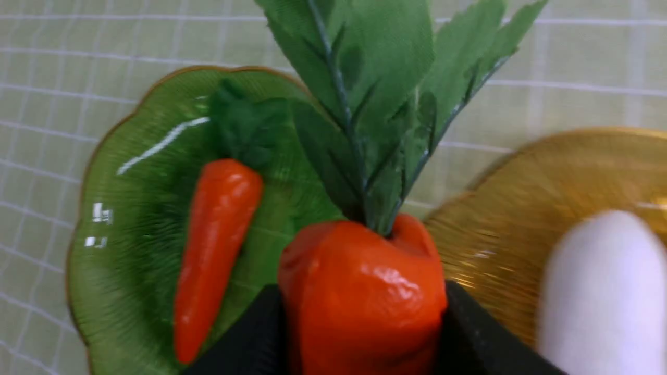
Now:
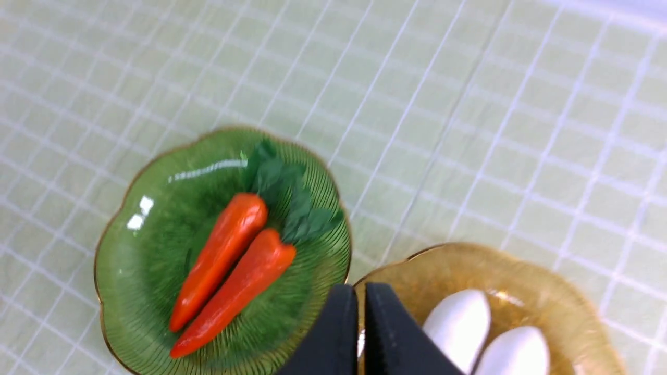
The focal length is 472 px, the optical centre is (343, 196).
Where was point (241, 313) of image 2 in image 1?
hidden
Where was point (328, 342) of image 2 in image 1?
on the gripper
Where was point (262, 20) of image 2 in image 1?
out of view
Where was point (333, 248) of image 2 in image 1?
hidden
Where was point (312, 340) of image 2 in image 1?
on the gripper
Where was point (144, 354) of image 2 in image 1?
out of view
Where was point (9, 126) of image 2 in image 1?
out of view
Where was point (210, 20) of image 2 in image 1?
out of view
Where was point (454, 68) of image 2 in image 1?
out of view
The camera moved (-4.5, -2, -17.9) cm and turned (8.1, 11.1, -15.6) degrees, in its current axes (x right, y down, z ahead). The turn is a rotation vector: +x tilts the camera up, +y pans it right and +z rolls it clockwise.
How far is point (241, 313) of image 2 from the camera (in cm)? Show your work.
Match in image 1: hidden, so can't triangulate
Depth ≈ 47.4 cm
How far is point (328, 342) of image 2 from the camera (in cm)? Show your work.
Match in image 1: it moves with the camera, so can't triangulate
Depth ≈ 8.6 cm
